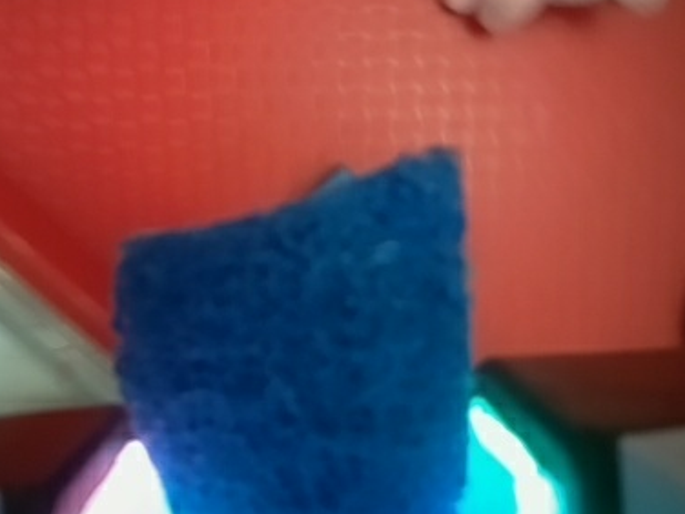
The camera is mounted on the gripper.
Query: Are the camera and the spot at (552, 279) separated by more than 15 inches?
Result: no
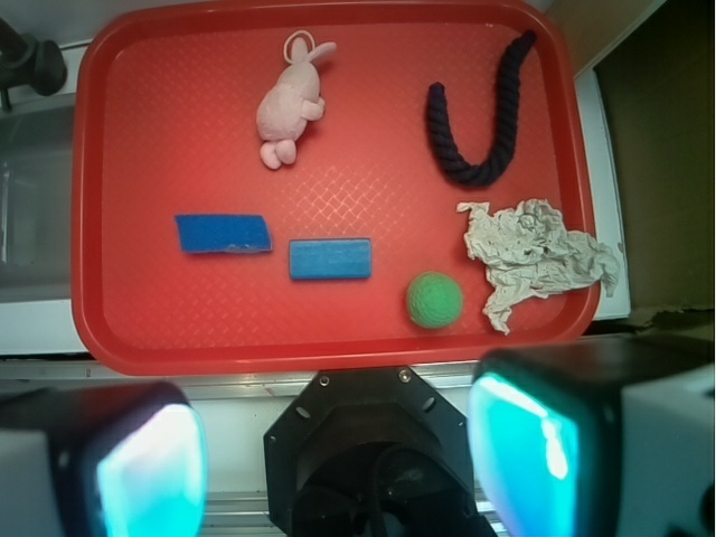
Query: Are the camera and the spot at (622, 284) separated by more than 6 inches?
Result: yes
